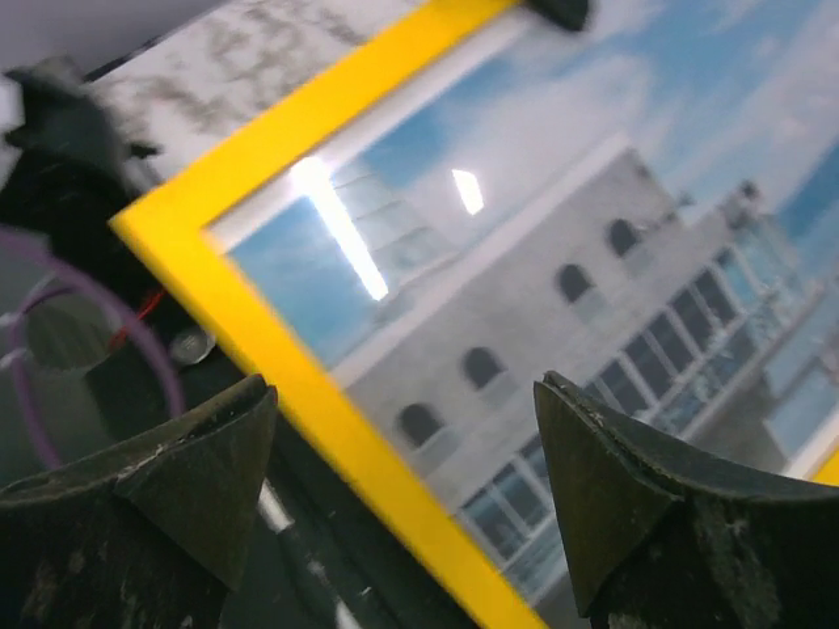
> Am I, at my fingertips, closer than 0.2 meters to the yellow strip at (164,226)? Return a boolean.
True
